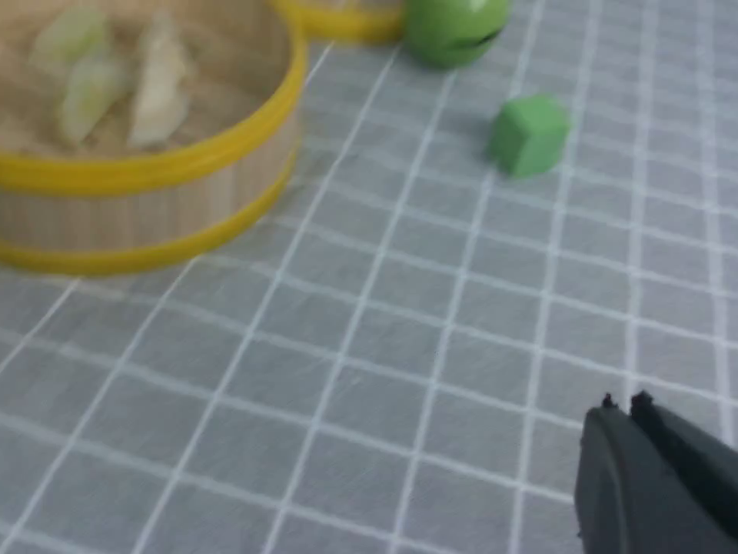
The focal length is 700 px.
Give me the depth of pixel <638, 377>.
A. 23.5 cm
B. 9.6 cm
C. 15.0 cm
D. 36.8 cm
D. 36.8 cm
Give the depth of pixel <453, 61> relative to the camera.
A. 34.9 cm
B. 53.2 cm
B. 53.2 cm
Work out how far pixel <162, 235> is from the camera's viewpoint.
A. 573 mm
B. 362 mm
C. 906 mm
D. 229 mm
B. 362 mm
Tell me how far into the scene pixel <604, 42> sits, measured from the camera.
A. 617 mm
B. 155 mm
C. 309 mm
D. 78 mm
A. 617 mm
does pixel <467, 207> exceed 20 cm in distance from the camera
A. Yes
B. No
A. Yes
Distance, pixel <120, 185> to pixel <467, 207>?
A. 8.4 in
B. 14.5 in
A. 8.4 in
